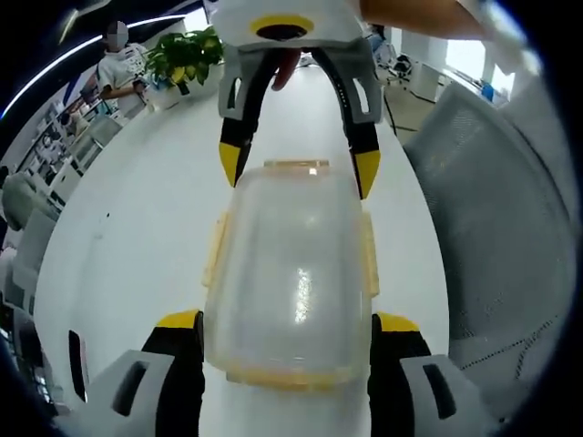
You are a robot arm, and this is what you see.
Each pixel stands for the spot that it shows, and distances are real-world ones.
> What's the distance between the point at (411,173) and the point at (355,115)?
7.9 in
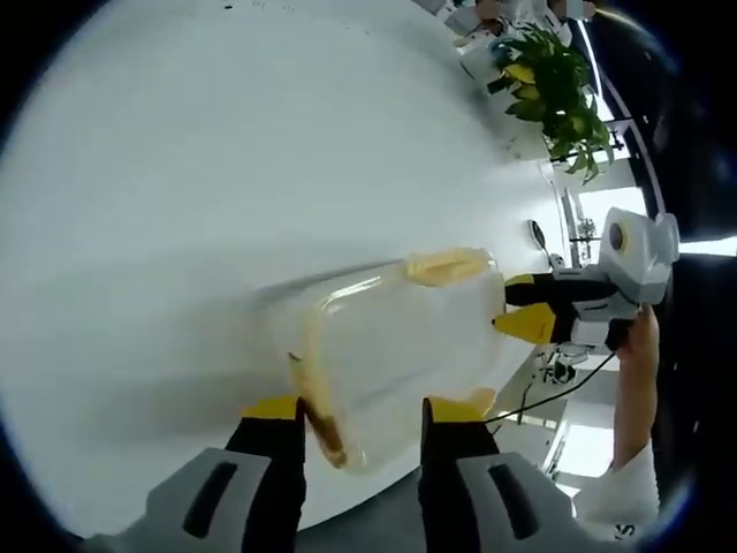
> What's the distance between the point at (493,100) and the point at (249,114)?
22.7 in
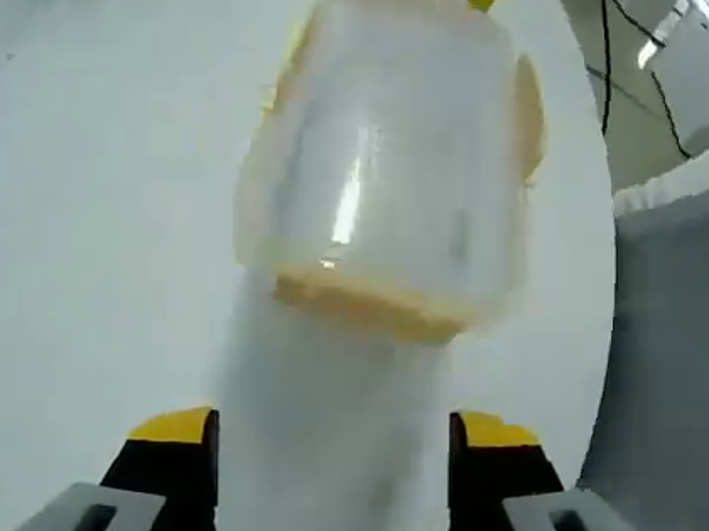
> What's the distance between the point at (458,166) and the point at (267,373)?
6.3 in
